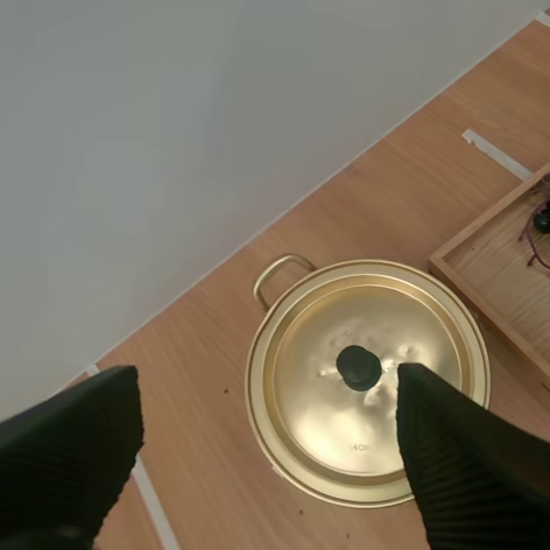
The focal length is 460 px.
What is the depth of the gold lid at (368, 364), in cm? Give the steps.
True size ≈ 16.8 cm
Edges: (358, 506), (377, 261)
Size in the image = √((377 - 358)² + (506 - 261)²) = 246 px
Distance from the camera = focal length · true size / size in the image = 460 · 16.8 / 246 = 31.4 cm
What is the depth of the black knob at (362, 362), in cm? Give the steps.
True size ≈ 2.5 cm
Edges: (345, 380), (372, 353)
Size in the image = √((372 - 345)² + (380 - 353)²) = 38 px
Distance from the camera = focal length · true size / size in the image = 460 · 2.5 / 38 = 30.3 cm
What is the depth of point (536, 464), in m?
0.06
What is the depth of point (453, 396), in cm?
9.1
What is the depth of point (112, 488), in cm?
9.9
